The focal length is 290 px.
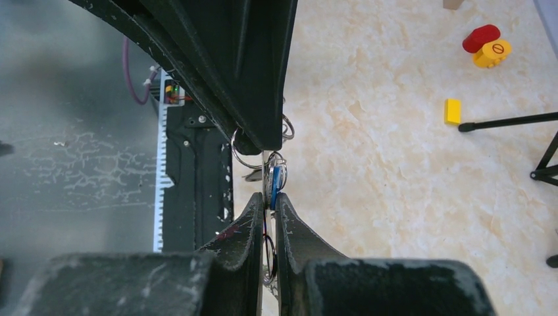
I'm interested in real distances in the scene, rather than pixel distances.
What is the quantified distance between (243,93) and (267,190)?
0.05 meters

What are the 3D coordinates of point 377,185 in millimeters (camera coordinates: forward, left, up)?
(511, -176, -46)

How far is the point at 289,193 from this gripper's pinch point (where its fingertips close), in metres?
0.35

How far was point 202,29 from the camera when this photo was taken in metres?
0.10

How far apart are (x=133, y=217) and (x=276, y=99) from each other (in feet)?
1.44

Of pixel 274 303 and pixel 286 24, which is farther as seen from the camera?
pixel 274 303

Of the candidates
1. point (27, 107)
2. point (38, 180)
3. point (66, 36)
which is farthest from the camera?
point (66, 36)

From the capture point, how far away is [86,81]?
54.0cm

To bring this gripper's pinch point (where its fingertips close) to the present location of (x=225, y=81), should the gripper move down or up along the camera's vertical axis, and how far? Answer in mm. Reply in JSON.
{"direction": "up", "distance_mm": 52}

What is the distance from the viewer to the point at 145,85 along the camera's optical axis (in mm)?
538

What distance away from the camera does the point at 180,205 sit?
481 millimetres

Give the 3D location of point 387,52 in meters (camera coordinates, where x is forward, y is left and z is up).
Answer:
(0.593, -0.226, 0.225)

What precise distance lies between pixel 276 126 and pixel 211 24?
1.93 inches

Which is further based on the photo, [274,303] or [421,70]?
[421,70]

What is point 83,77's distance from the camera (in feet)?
1.78

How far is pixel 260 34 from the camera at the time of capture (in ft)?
0.39

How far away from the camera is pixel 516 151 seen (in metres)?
0.54

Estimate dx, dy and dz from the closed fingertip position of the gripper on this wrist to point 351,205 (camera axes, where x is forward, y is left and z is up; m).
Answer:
(0.350, -0.130, -0.060)

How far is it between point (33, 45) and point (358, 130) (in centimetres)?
66.1

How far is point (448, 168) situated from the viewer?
1.724 ft

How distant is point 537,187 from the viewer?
521 mm

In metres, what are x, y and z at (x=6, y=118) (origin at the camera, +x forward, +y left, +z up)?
(0.513, 0.497, 0.076)

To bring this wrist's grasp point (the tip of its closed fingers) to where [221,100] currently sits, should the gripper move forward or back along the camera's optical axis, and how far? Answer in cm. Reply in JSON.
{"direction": "back", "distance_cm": 2.9}

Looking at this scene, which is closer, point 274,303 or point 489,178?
point 274,303

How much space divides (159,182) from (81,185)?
0.13 metres

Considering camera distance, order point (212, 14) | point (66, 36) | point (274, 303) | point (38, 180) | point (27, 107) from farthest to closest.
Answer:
point (66, 36) → point (27, 107) → point (38, 180) → point (274, 303) → point (212, 14)

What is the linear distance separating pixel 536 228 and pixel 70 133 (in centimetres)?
85.3
